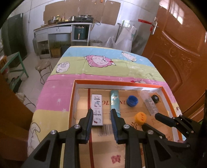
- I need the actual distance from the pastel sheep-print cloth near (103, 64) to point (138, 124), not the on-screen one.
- Approx. 246 millimetres
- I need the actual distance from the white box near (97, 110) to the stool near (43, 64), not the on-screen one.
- Approx. 1105 millimetres
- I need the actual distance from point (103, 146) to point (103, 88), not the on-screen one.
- Approx. 145 millimetres
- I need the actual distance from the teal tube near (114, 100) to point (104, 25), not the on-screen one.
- Approx. 1867 millimetres
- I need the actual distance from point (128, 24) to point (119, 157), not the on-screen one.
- Approx. 2160 millimetres
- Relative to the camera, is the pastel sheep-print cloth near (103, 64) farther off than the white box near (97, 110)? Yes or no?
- Yes
